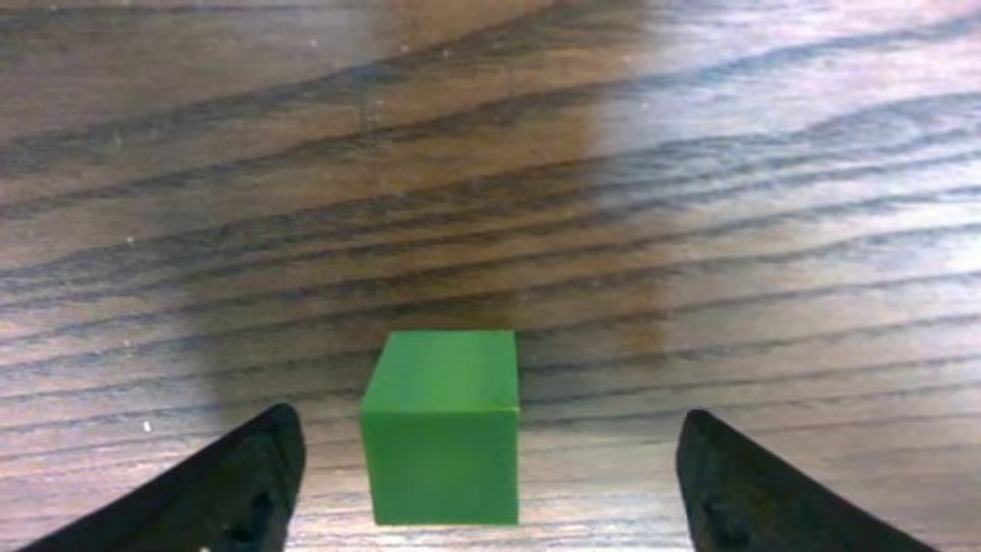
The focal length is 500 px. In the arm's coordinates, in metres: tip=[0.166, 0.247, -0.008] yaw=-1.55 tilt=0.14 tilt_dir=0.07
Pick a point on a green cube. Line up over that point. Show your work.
Green cube: at (440, 397)
Spot straight below the gripper: (489, 435)
Gap right in the picture ≈ -0.008 m
Gap up in the picture ≈ 0.016 m
Picture right, in the arm's axes = (cos(yaw), sin(yaw)) = (cos(-1.55), sin(-1.55)) = (0.021, -1.000)
Picture up, in the arm's axes = (-sin(yaw), cos(yaw)) = (1.000, 0.021)
Move = gap right × picture right + gap up × picture up = -0.008 × (0.021, -1.000) + 0.016 × (1.000, 0.021) = (0.016, 0.008) m
New position = tip + move = (0.166, 0.247) + (0.016, 0.008) = (0.182, 0.255) m
Length of the move = √(0.016² + 0.008²) = 0.018 m
Lined up to begin with (within 0.02 m)? 0.018 < 0.02, so yes
